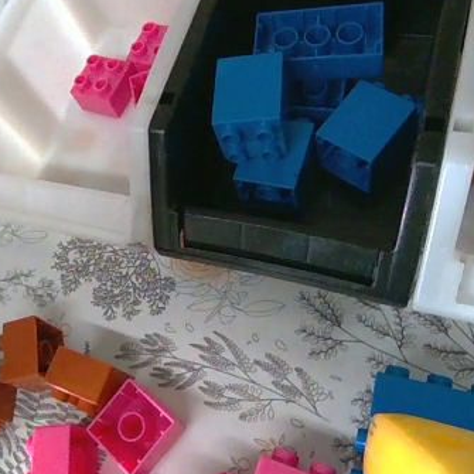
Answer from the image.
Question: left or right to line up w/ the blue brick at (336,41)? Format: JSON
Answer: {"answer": "right"}

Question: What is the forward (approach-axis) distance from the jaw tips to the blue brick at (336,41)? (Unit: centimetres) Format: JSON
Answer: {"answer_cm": 22.6}

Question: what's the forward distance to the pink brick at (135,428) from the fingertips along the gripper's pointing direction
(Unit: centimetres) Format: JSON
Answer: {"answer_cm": 12.3}

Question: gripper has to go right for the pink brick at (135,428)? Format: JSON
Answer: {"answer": false}

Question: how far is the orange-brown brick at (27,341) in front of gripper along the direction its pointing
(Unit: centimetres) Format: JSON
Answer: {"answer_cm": 16.1}

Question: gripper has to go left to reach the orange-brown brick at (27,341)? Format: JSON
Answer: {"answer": true}

